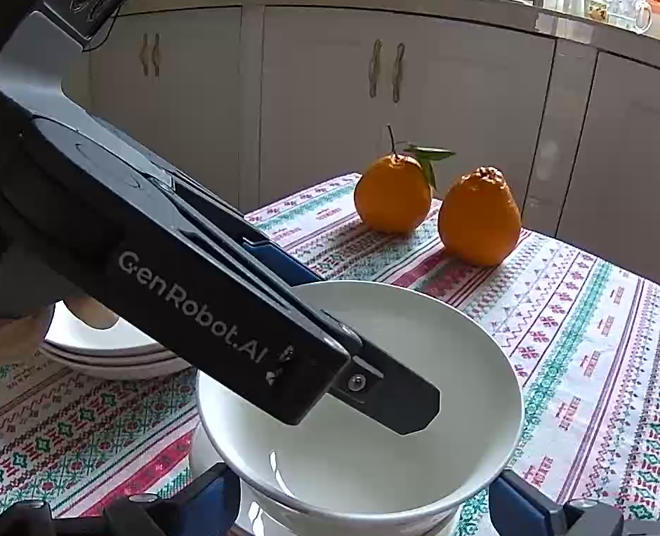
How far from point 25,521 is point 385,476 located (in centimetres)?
12.6

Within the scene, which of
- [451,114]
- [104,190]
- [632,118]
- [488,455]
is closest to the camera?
[104,190]

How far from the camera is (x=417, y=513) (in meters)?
0.114

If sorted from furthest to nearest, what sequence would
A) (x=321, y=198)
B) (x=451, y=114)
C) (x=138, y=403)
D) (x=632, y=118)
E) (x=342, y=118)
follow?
(x=342, y=118)
(x=451, y=114)
(x=632, y=118)
(x=321, y=198)
(x=138, y=403)

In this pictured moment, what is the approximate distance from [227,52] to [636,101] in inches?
41.50

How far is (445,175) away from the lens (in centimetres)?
117.7

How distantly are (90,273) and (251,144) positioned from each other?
4.705ft

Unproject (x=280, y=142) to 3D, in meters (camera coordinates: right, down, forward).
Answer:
(-0.137, -0.348, 1.407)

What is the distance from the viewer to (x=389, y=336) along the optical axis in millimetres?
193

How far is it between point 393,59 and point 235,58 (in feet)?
1.570

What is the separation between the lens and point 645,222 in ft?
3.115

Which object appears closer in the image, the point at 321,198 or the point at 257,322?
the point at 257,322

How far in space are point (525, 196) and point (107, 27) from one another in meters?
1.460

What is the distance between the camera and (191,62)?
1.465m

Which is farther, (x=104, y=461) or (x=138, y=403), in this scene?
(x=138, y=403)

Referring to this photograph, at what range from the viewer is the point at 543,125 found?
39.64 inches

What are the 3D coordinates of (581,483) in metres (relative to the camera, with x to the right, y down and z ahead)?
(0.150, 0.124, 0.265)

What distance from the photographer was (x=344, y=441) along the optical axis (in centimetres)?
17.7

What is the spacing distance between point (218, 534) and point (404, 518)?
0.149ft

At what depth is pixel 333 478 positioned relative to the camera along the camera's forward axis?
0.168 metres

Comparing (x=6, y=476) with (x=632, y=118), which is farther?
(x=632, y=118)

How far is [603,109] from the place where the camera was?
920 mm

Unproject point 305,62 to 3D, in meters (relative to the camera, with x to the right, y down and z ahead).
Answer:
(-0.067, -0.528, 1.262)
